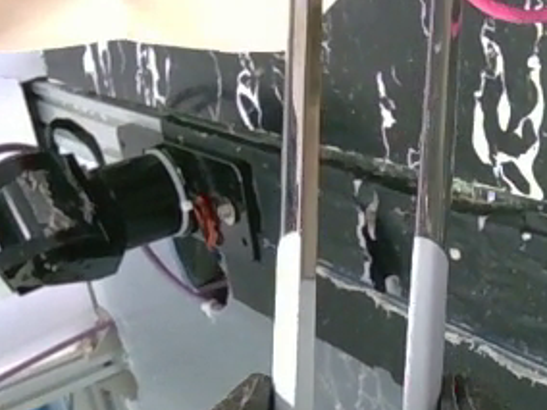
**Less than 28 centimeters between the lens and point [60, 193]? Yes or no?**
no

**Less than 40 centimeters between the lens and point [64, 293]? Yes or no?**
no

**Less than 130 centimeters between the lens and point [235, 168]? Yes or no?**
yes

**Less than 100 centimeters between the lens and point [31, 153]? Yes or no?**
yes

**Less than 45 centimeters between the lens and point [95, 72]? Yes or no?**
no

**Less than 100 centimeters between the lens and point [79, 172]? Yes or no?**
yes

